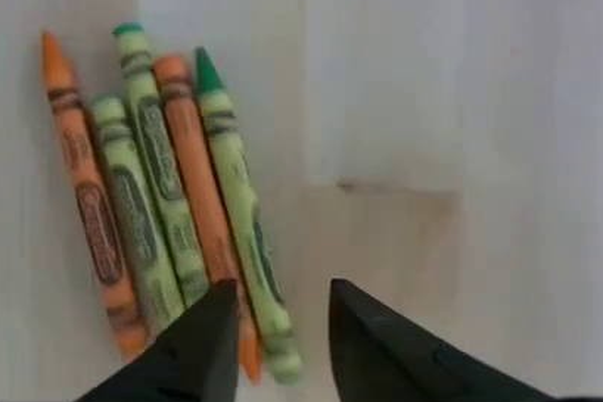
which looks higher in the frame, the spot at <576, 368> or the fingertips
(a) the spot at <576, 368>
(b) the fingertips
b
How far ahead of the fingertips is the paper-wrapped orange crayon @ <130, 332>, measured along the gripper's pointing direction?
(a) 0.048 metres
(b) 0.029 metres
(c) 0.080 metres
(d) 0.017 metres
d
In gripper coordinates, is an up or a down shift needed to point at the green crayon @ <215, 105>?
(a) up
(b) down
a
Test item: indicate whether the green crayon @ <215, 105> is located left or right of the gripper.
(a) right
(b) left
b
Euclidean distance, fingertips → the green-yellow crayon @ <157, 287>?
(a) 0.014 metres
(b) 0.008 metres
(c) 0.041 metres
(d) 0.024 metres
c
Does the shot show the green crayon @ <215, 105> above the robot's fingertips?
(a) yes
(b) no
a
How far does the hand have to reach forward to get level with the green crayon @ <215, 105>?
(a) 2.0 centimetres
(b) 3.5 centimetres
b
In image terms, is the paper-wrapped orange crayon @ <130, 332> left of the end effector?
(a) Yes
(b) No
a
